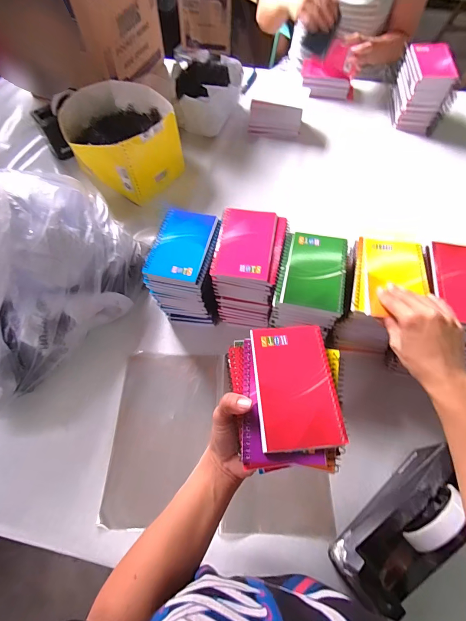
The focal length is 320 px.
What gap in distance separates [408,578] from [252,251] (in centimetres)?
44.0

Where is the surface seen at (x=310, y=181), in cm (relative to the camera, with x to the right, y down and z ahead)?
(18.6, -31.0, 76.2)

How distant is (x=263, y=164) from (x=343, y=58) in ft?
1.155

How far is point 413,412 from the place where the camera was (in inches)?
19.04

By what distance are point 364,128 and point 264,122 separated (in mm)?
262

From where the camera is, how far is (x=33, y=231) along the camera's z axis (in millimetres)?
458

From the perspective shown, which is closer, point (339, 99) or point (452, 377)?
point (452, 377)

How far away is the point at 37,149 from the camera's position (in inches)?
30.89

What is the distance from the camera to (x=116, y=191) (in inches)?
27.81

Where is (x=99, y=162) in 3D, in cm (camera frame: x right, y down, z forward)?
(-26.7, -29.7, 63.9)

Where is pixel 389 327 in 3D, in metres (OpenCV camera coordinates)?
(0.198, 0.022, 0.403)

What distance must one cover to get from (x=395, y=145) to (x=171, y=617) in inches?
38.31

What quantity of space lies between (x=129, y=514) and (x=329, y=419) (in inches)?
12.66

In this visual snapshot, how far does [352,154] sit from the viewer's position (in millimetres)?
787

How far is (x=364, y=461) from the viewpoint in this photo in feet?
1.619

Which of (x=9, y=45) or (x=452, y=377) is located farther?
(x=9, y=45)

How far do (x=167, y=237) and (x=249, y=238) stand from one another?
127 mm

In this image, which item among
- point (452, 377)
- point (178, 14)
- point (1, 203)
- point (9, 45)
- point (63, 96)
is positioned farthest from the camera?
point (178, 14)

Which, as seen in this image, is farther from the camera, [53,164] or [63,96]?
[53,164]

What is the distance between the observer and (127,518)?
1.449 feet

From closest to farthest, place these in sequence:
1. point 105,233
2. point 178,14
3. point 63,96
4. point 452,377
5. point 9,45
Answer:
point 452,377 → point 105,233 → point 63,96 → point 9,45 → point 178,14

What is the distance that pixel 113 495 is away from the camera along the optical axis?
457 mm

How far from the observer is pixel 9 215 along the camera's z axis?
1.404ft
